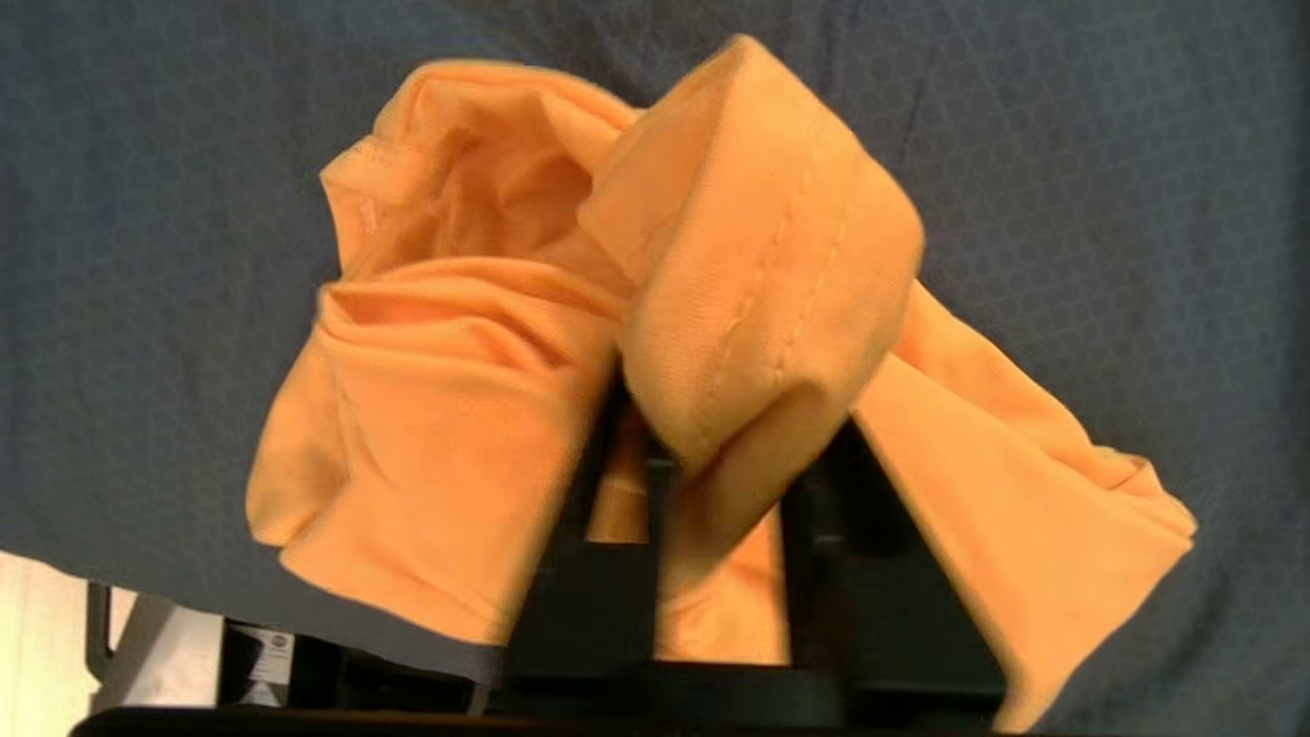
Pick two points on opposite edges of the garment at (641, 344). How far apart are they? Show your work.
Real size ≈ 22.1 cm
Endpoints: (321, 292), (1071, 415)
Size in pixels = √((1071 - 321)² + (415 - 292)²) = 760 px
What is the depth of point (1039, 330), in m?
0.213
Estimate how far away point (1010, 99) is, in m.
0.194
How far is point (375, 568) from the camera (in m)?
0.161
